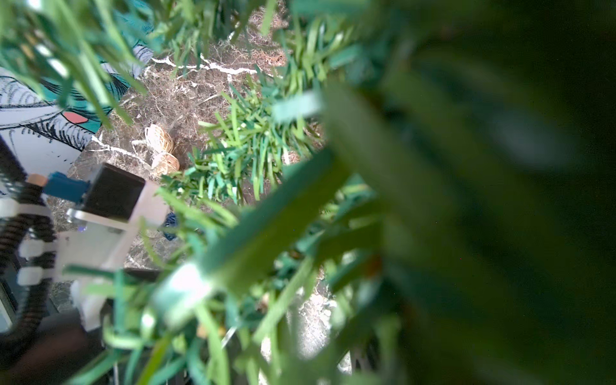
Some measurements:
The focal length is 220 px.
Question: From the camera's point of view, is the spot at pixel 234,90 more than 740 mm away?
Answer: no

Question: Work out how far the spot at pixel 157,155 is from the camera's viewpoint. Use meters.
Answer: roughly 0.320 m

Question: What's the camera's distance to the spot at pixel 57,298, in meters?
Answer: roughly 0.297 m

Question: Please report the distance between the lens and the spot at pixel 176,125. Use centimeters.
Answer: roughly 32.7 cm

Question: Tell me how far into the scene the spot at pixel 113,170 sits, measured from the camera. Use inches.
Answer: roughly 6.0 in

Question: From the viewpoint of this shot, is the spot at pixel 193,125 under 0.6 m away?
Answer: yes

